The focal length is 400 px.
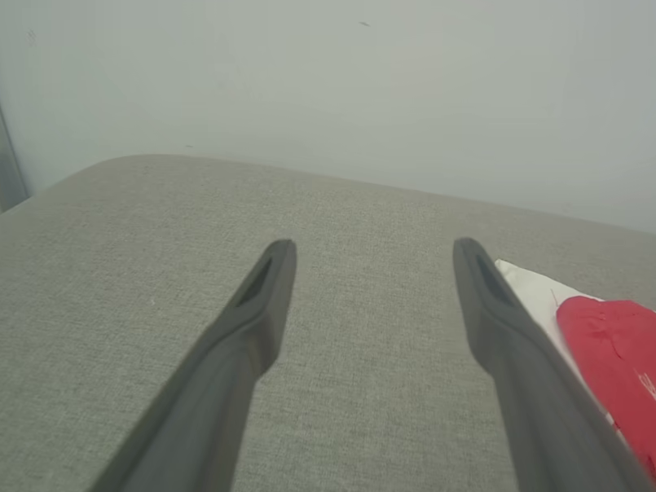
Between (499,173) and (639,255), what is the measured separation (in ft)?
0.885

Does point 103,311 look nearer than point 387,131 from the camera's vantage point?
Yes

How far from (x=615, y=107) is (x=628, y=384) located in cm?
47.5

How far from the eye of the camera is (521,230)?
0.401 metres

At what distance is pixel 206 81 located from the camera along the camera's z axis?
2.068ft

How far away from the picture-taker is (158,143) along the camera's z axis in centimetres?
70.9

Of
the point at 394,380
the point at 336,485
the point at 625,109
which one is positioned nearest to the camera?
the point at 336,485

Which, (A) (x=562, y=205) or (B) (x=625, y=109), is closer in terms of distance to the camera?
(B) (x=625, y=109)

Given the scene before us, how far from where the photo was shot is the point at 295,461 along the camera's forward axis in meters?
0.210

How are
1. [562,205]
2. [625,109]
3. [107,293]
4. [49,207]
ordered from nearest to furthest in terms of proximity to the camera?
[107,293], [49,207], [625,109], [562,205]

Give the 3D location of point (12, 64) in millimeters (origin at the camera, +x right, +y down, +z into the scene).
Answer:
(-508, -294, 683)

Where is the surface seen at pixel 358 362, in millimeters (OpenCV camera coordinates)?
(19, 72, 255)

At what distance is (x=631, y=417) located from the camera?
205mm

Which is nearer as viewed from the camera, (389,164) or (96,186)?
(96,186)

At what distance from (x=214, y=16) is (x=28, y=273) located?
0.434 meters

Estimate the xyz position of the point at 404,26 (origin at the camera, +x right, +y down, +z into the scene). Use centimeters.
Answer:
(10.3, -30.3, 52.3)

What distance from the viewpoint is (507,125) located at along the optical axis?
22.21 inches

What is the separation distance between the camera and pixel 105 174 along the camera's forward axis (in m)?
0.466

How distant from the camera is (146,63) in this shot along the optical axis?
634 mm

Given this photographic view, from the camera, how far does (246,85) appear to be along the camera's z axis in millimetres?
619

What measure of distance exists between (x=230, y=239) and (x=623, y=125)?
1.881 ft

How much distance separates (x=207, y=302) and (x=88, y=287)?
85mm

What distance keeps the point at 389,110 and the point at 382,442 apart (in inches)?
19.34
